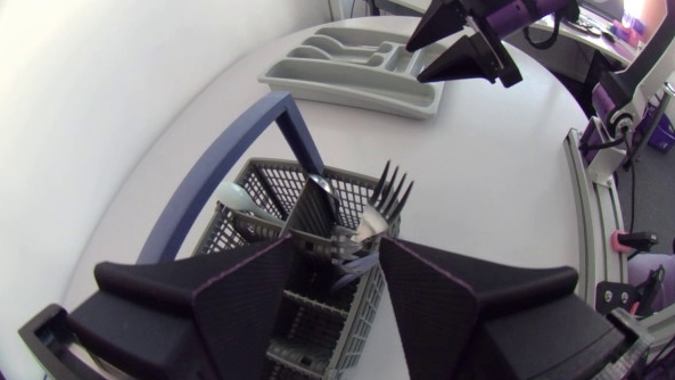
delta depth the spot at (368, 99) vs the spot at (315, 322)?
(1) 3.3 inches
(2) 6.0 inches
(2) 6.0 inches
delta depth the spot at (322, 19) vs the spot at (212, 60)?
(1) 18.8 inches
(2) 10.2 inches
(1) 18.8 inches
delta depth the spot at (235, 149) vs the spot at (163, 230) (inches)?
1.1 inches
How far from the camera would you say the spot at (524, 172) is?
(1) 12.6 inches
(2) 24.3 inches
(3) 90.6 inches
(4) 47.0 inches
(1) 12.6 inches
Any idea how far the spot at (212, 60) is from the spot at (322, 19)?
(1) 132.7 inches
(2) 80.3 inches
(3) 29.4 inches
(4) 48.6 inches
(3) 29.4 inches
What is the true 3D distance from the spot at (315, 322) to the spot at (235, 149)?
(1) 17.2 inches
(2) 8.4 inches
(2) 8.4 inches
